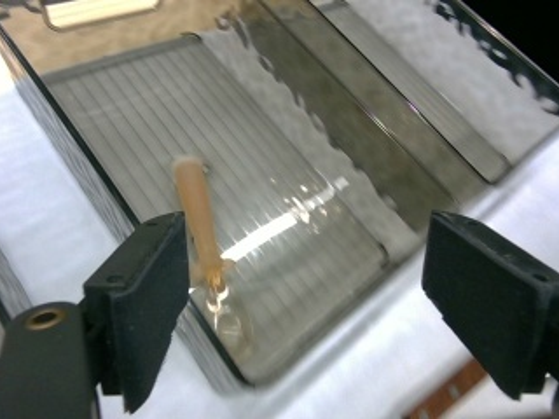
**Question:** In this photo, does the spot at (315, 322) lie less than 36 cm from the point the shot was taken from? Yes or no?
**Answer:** yes

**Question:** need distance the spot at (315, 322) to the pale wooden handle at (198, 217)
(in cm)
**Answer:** ~9.8 cm

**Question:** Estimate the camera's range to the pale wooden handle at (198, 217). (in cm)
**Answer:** ~23.6 cm

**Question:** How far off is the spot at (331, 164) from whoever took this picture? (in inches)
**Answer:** ~11.7 in

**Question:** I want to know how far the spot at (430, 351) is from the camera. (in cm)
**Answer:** ~24.9 cm

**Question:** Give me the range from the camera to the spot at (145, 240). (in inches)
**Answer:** ~3.3 in

